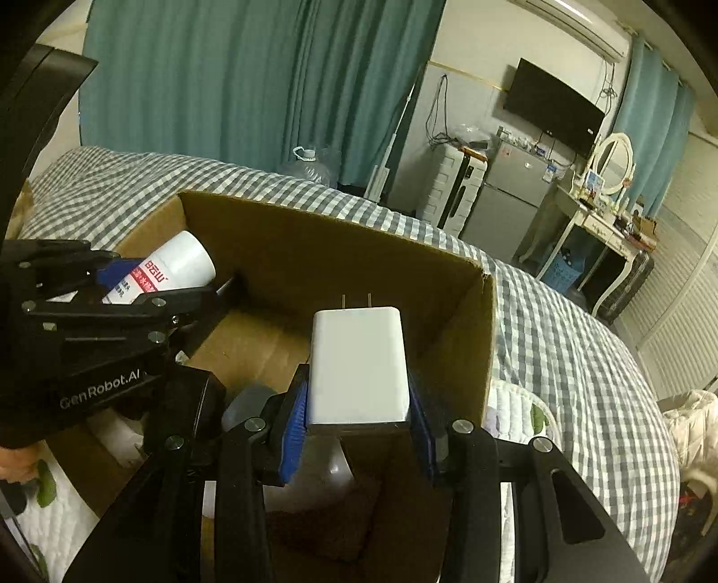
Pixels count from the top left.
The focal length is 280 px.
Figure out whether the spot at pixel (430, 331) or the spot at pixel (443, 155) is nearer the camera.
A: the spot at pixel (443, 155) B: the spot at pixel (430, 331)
B
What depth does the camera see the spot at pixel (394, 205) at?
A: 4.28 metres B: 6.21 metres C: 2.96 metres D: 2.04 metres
D
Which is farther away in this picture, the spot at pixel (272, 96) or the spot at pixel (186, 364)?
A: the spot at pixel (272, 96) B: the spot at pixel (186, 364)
A
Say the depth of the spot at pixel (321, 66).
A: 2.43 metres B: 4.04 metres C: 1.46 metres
C
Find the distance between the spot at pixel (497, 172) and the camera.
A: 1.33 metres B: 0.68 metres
A
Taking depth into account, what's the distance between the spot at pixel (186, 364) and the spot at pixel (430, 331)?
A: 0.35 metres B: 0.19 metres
B
